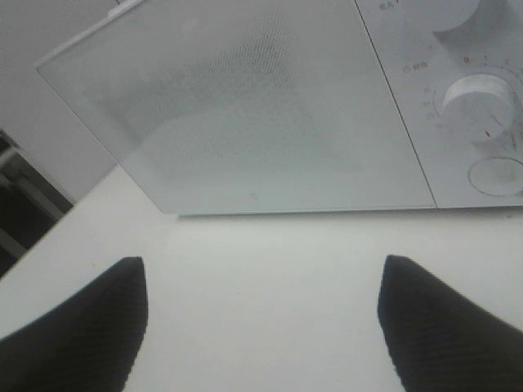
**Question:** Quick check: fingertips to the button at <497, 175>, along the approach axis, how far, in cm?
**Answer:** 15.5 cm

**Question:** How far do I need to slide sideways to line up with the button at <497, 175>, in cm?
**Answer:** 16.1 cm right

